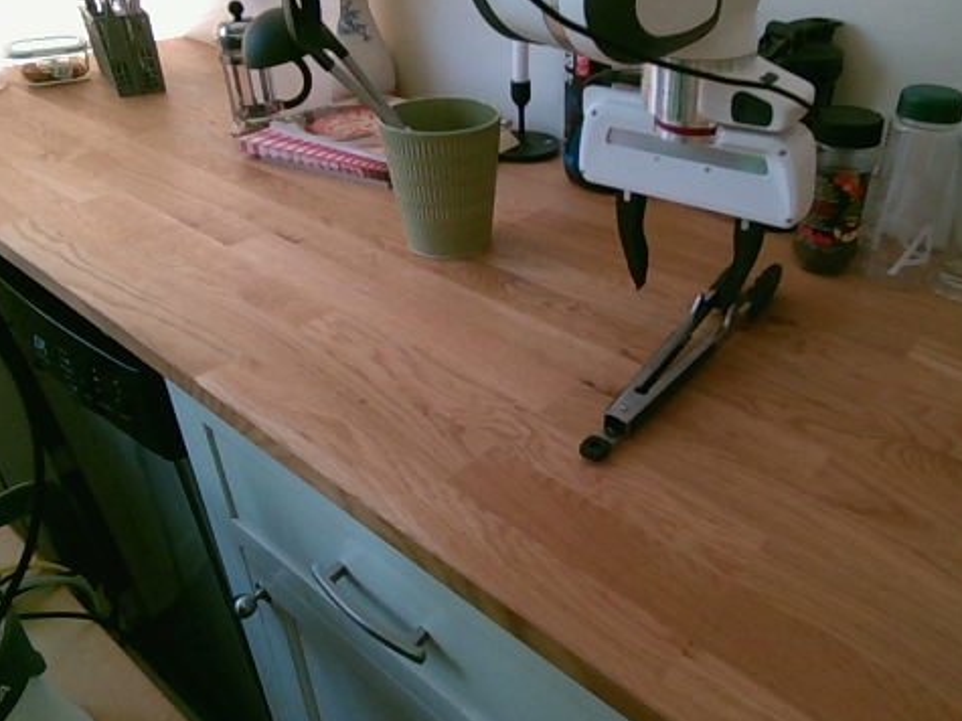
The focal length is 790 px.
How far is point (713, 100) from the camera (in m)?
0.57
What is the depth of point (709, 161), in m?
0.62
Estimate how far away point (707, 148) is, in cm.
62.0
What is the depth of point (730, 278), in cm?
66.6
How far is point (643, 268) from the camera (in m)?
0.72
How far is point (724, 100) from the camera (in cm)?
57.3
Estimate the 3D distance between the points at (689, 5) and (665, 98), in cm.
9.0
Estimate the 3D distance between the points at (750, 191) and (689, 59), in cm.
11.2
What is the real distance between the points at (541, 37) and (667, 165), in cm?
15.2
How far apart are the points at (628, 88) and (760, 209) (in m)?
0.15
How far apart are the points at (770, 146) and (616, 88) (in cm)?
14.6
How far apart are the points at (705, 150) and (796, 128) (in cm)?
7.1
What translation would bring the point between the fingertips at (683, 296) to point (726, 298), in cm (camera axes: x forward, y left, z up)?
-3.8, -3.0, -0.3
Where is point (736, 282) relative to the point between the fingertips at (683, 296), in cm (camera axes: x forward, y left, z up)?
-5.1, -3.6, 1.1
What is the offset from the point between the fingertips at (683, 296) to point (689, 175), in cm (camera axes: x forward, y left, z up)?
-7.9, 0.7, 9.5
